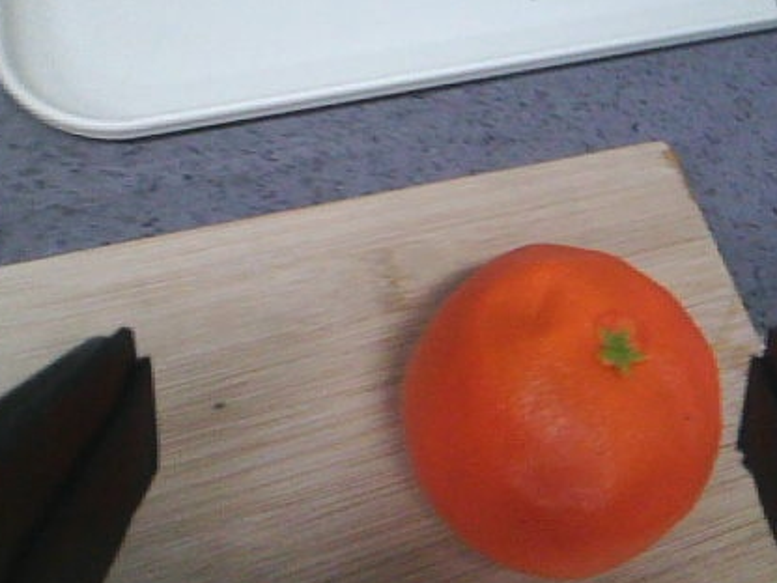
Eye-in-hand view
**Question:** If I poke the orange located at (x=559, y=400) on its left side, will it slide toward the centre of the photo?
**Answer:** no

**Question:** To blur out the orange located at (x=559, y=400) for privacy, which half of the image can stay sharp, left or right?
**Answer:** left

